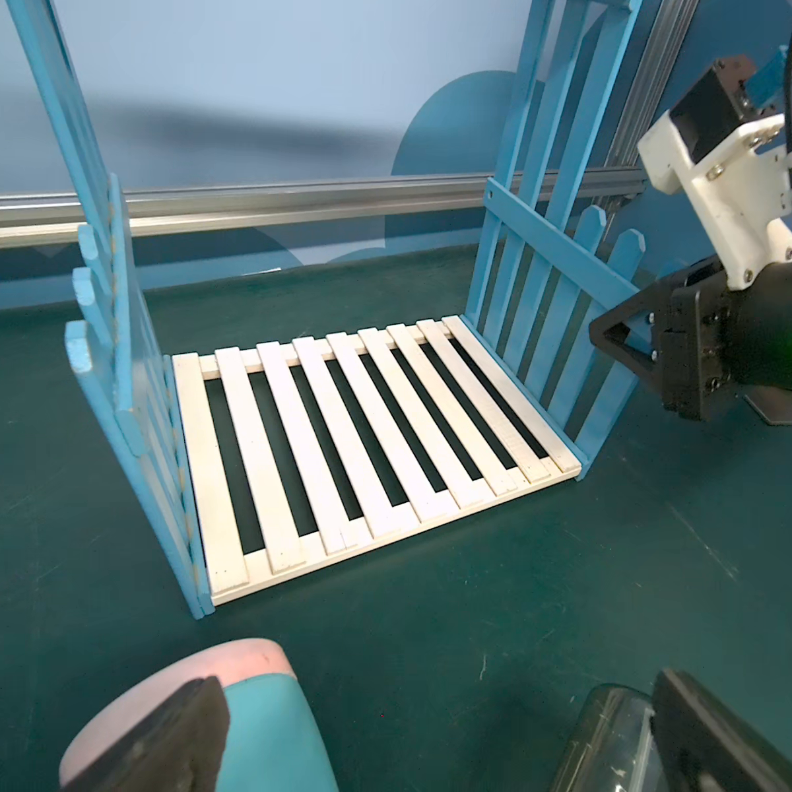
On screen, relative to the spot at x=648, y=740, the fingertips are higher.
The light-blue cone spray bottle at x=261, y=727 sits 10.5 centimetres from the gripper's fingertips.
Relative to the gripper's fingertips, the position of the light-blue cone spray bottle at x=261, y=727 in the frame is lower.
